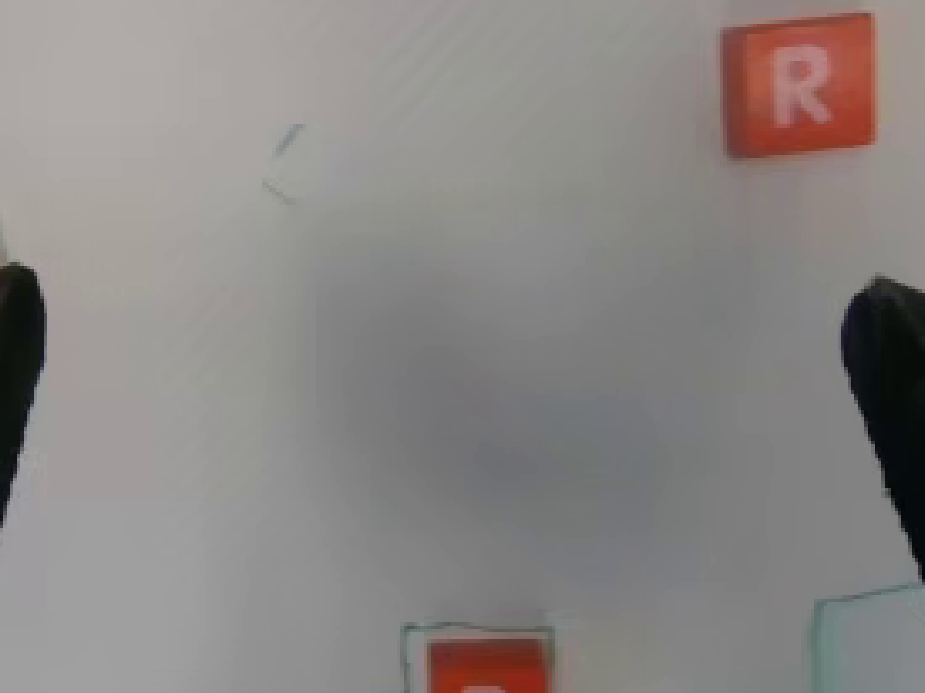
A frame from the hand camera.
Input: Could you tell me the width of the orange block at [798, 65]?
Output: 3.2 cm
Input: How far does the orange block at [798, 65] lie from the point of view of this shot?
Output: 23.9 cm
